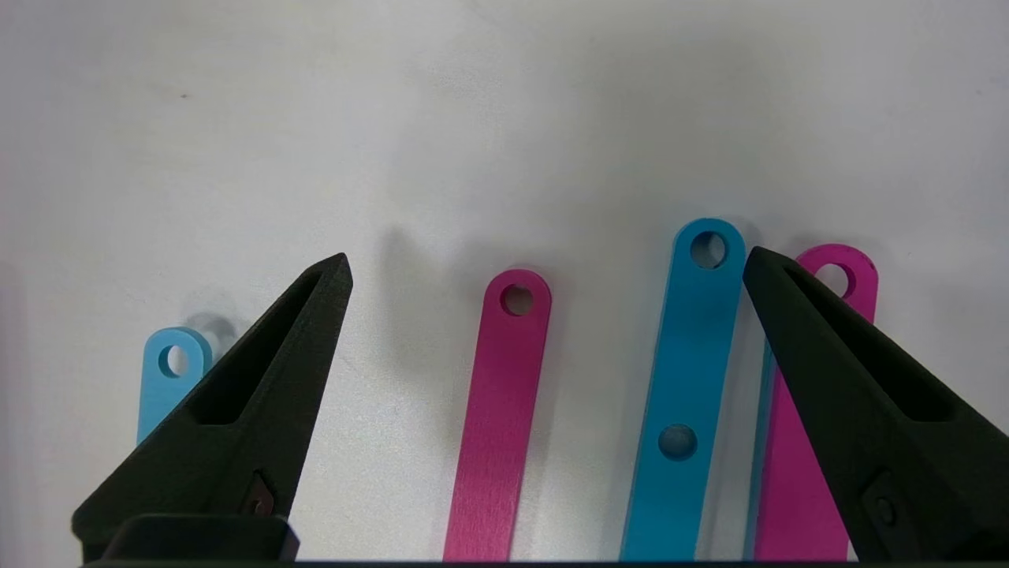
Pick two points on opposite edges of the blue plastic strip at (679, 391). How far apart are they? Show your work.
Physical size ~ 1.8 cm
Edge pixels: (650, 386), (720, 398)
Size in the image = sqrt((720 - 650)**2 + (398 - 386)**2) = 71 px
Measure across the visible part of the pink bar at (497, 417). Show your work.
Physical size ~ 1.8 cm
Edge pixels: (467, 412), (531, 423)
Size in the image = sqrt((531 - 467)**2 + (423 - 412)**2) = 65 px
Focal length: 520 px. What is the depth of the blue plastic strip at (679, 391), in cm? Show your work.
Distance = focal length * physical size / size in the image = 520 * 1.8 / 71 = 13.2 cm
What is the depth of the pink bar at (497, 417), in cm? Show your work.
Distance = focal length * physical size / size in the image = 520 * 1.8 / 65 = 14.4 cm
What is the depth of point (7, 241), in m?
0.17
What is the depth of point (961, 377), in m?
0.13
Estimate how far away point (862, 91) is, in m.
0.14
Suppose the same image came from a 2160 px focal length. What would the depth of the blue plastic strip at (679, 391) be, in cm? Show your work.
Distance = focal length * physical size / size in the image = 2160 * 1.8 / 71 = 54.8 cm
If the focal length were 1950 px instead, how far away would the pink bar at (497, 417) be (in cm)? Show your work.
Distance = focal length * physical size / size in the image = 1950 * 1.8 / 65 = 54.0 cm
